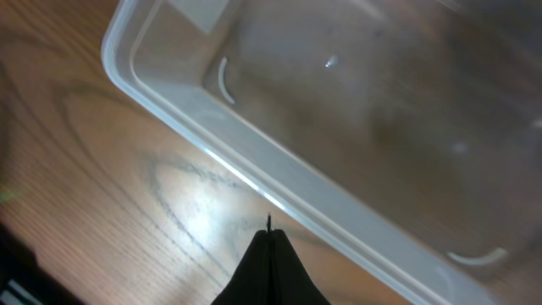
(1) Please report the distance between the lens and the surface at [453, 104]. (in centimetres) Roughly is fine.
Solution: 21 centimetres from the camera.
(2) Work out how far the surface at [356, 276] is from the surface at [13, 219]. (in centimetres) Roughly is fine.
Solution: About 34 centimetres.
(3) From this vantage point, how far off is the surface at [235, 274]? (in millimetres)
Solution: It's 66 millimetres away.
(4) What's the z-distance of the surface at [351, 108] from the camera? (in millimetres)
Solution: 222 millimetres.
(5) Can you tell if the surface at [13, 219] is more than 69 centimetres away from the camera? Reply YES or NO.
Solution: NO
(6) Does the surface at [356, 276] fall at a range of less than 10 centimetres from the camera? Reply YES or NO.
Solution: NO
